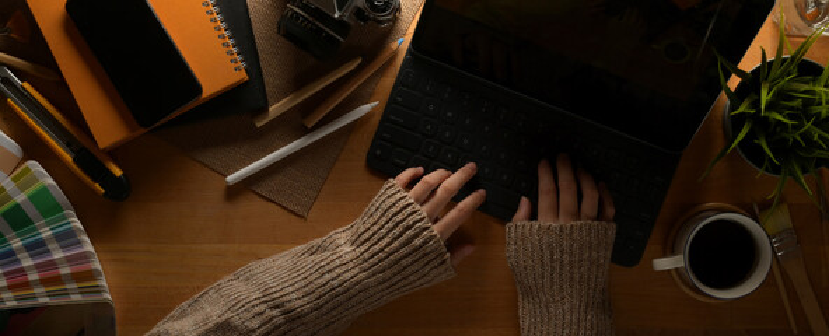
Measured along its longest side, the larger of the black keyboard and the pencil at [298, 143] is the black keyboard.
The span of the white coffee cup from edge to edge is 8.1 cm.
The object referred to as the wooden pencil at [304, 93] is roughly 12.2 cm long.
To fit around the pencil at [298, 143], the fingers should spread 0.9 cm.
